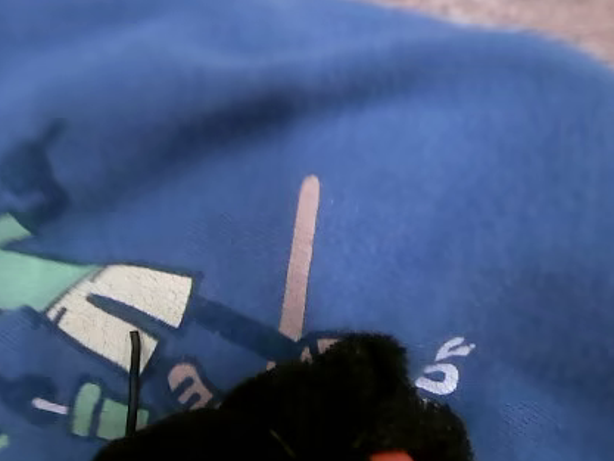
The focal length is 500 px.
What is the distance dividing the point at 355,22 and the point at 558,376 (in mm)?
101

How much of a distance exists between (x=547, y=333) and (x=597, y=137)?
0.050m

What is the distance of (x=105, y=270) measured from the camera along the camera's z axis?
126mm

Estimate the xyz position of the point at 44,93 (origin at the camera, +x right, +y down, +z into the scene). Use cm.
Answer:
(-6.8, -3.5, 12.4)

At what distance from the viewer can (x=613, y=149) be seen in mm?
128

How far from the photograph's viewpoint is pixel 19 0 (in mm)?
131

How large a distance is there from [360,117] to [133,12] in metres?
0.068

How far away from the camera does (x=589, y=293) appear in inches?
4.90

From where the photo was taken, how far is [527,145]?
0.422ft

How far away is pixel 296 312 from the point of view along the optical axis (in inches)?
4.84

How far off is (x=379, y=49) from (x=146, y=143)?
0.212ft

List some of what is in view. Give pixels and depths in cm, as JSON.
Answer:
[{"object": "shirt", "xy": [517, 174], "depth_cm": 12.8}]

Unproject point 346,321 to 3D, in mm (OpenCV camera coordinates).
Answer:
(9, 22, 123)

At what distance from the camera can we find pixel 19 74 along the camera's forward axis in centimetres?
12.7

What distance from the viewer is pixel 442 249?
127 millimetres
